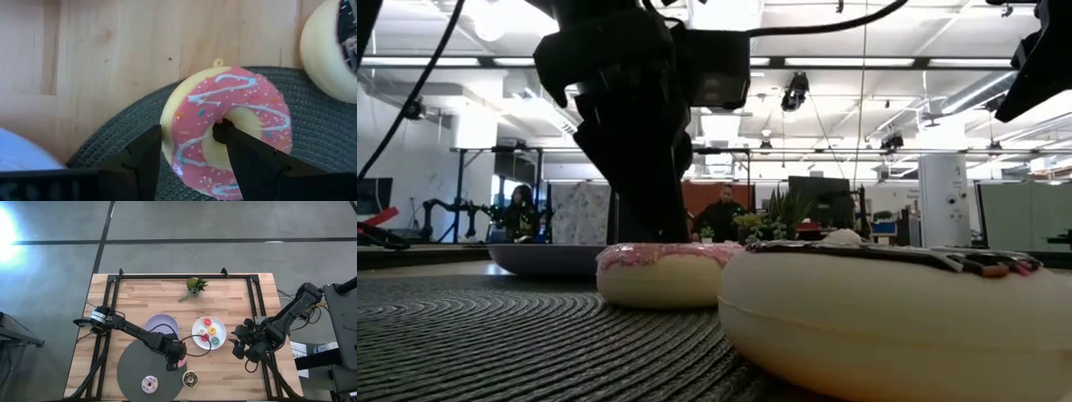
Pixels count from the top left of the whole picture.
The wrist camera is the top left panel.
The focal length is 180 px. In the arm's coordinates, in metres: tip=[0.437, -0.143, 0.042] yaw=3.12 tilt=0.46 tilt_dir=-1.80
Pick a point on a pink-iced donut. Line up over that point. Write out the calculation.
Pink-iced donut: pixel (234, 106)
Going straight down, the gripper lands at: (197, 134)
Gap right in the picture ≈ 0.021 m
Gap up in the picture ≈ 0.016 m
Picture right, in the arm's axes = (cos(yaw), sin(yaw)) = (cos(3.12), sin(3.12)) = (-1.000, 0.022)
Picture up, in the arm's axes = (-sin(yaw), cos(yaw)) = (-0.022, -1.000)
Move = gap right × picture right + gap up × picture up = 0.021 × (-1.000, 0.022) + 0.016 × (-0.022, -1.000) = (-0.021, -0.016) m
Goal = tip + move = (0.437, -0.143) + (-0.021, -0.016) = (0.416, -0.159) m
Length of the move = √((-0.021)² + (-0.016)²) = 0.026 m
Lined up already (within 0.02 m)? 0.026 ≥ 0.02, so no
